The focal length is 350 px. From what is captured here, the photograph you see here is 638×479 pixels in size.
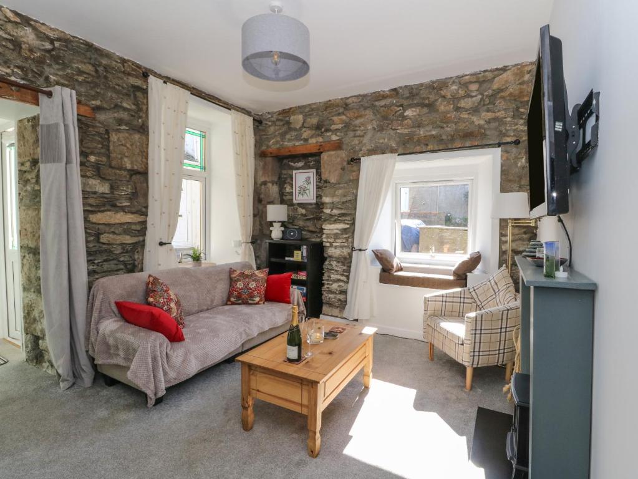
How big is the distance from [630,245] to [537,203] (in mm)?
1172

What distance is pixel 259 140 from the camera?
189 inches

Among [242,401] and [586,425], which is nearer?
[586,425]

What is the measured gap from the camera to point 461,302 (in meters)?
3.26

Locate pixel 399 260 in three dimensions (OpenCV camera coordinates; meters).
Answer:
(1.04, 0.27, 4.56)

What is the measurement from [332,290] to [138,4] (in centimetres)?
330

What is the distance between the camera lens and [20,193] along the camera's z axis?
9.49 ft

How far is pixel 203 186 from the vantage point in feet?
15.5

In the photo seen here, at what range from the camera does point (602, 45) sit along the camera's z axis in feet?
3.82

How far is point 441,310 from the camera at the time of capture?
327cm

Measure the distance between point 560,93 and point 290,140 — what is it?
12.1ft

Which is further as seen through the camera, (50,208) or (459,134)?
(459,134)

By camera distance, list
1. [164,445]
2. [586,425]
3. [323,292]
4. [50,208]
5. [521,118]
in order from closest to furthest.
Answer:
[586,425], [164,445], [50,208], [521,118], [323,292]

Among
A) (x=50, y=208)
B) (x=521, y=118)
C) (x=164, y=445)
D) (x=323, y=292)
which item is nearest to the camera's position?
(x=164, y=445)

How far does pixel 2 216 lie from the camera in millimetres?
3367

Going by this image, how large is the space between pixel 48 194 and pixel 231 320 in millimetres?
1669

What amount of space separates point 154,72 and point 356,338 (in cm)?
317

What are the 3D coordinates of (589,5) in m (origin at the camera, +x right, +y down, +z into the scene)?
(1.08, -0.94, 1.41)

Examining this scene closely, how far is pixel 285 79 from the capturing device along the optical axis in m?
2.51

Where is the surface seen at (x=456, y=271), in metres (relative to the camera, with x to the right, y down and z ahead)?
(1.43, 0.33, 3.66)

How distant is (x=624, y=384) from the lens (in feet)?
2.78

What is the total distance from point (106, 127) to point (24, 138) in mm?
597
